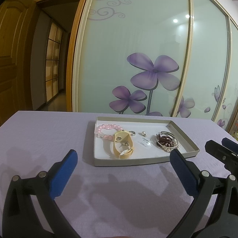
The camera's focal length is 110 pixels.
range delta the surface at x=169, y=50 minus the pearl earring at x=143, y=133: 31.1 cm
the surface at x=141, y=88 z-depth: 78.3 cm
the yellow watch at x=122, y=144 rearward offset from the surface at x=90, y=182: 11.5 cm
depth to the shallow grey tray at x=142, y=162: 23.4 cm
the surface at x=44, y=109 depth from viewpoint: 206.6 cm
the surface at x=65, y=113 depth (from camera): 41.9 cm
